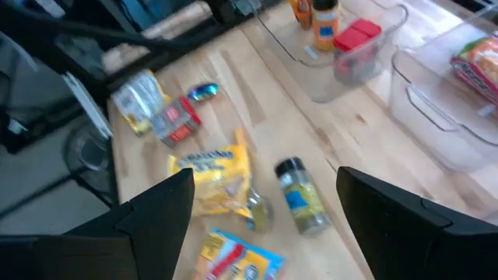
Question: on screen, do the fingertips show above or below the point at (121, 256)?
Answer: The fingertips appear above the point at (121, 256) in the shot.

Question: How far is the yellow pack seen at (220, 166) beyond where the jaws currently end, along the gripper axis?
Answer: The yellow pack seen at (220, 166) is 27.1 centimeters ahead.

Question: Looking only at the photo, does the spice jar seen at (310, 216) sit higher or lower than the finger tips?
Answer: The spice jar seen at (310, 216) is lower in the photo.

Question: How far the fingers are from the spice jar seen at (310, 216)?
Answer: About 23.9 centimeters.

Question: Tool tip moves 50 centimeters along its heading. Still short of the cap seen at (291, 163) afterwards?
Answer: no

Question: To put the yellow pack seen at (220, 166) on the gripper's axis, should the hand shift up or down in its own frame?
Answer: In the gripper frame, the vertical direction toward the yellow pack seen at (220, 166) is down.

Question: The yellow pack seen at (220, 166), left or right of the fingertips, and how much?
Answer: Maybe 5.5 centimeters to the left.

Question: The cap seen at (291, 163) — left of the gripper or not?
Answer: no

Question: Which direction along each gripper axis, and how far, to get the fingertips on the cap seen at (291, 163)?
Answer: Using the gripper's own axes, the move from the fingertips to the cap seen at (291, 163) is 5.2 centimeters to the right, 10.6 centimeters down and 23.4 centimeters forward.

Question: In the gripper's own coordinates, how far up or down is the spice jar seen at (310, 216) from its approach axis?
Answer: In gripper coordinates, the vertical correction needed to align with the spice jar seen at (310, 216) is 15.1 centimeters down.

